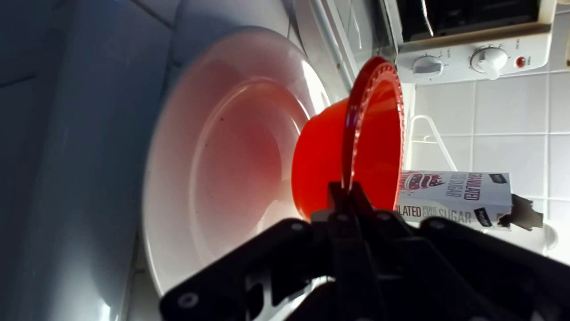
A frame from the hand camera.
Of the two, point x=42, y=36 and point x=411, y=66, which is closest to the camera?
point x=42, y=36
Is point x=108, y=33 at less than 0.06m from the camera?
no
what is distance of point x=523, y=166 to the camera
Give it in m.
around 0.593m
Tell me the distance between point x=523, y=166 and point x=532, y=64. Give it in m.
around 0.245m
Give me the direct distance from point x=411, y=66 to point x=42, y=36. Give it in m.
around 0.452m
